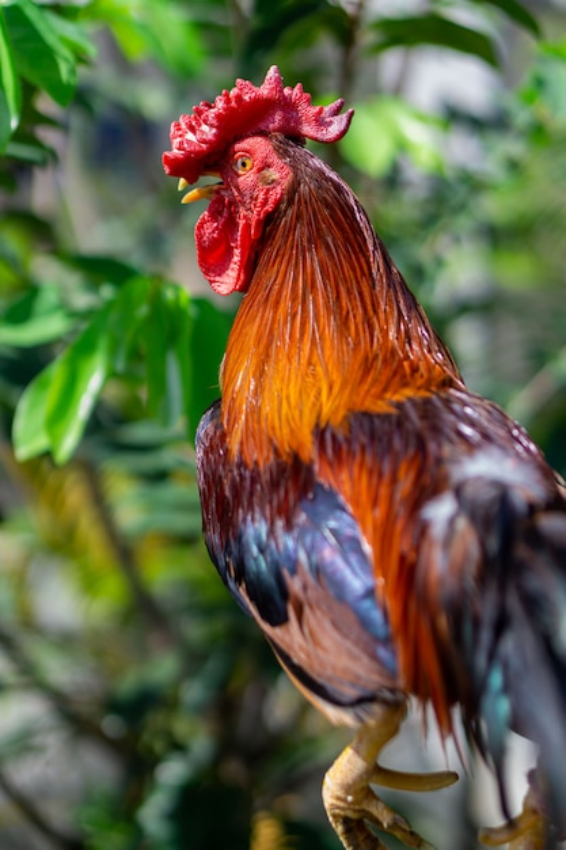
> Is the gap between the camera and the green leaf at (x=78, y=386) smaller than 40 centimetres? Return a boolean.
False
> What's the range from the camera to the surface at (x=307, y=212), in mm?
661 millimetres.
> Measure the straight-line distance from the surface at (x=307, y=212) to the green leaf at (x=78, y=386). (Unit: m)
0.200 metres.
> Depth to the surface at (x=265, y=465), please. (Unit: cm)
63.9 centimetres.
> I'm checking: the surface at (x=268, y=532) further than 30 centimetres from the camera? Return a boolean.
True
